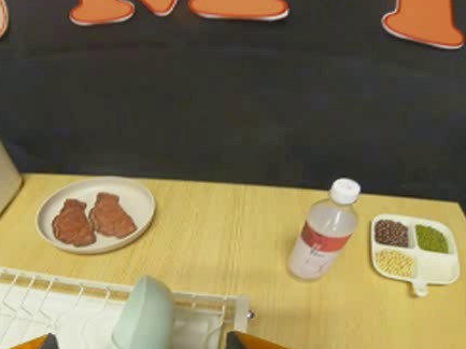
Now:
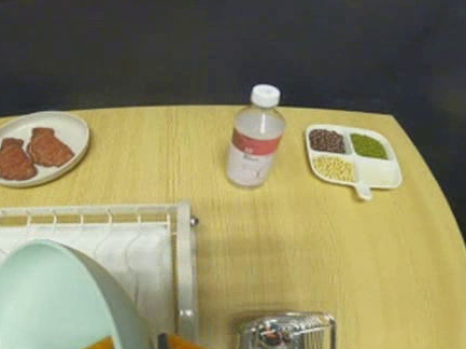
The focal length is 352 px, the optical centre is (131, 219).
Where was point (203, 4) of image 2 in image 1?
[283, 81]
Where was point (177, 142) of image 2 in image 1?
[241, 224]
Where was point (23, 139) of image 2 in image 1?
[86, 203]
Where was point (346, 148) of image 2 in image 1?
[409, 241]
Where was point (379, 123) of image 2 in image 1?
[444, 212]
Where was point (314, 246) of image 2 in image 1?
[365, 344]
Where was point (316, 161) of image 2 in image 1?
[379, 255]
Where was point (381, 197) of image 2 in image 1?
[436, 293]
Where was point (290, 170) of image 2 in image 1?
[351, 266]
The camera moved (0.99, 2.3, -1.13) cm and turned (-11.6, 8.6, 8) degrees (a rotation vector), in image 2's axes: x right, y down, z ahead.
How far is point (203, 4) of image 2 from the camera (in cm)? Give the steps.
In image 1: (283, 81)
Lens distortion: too large to triangulate
Depth ~ 41.7 cm
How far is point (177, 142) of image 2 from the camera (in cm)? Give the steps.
In image 1: (241, 224)
Lens distortion: too large to triangulate
Depth ~ 53.3 cm
